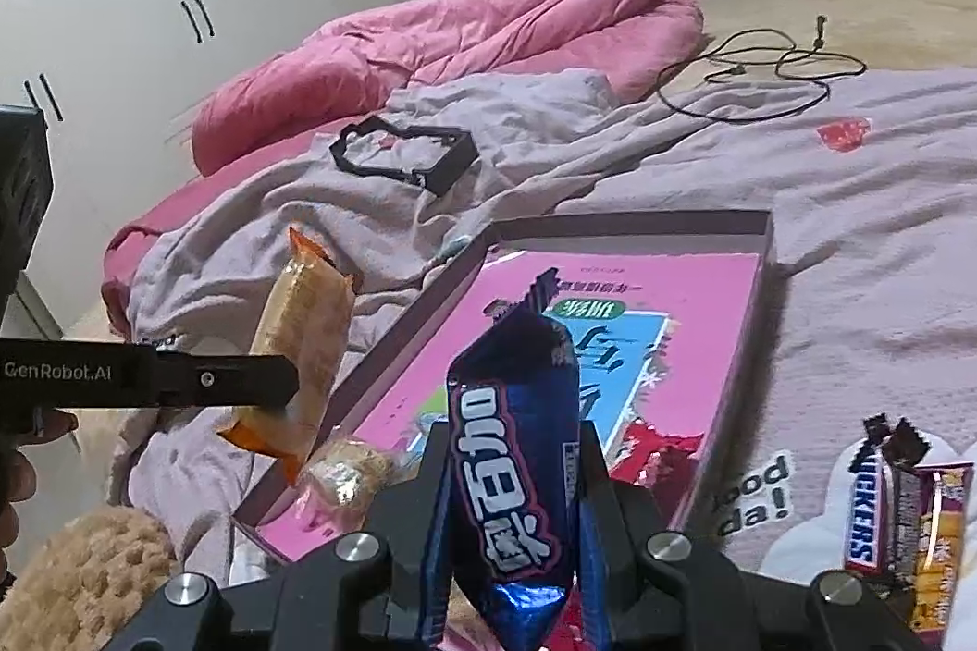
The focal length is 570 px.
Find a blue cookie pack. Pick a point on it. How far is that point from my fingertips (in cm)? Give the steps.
Where the fingertips would meet: at (520, 447), depth: about 12.9 cm
Blue cookie pack: at (513, 386), depth: about 9.5 cm
Ahead = object depth - fingertip depth = 9.5 - 12.9 = -3.4 cm
Right of the fingertips: about -0.1 cm
Down from the fingertips: about -2.1 cm
Straight-line distance = sqrt(ahead^2 + right^2 + down^2) = sqrt((-3.4)^2 + (-0.1)^2 + (-2.1)^2) = 4.0 cm
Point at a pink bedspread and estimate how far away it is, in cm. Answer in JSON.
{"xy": [616, 22], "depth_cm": 94.4}
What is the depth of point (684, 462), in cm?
22.2
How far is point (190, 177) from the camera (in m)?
2.03
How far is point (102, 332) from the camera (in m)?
0.81
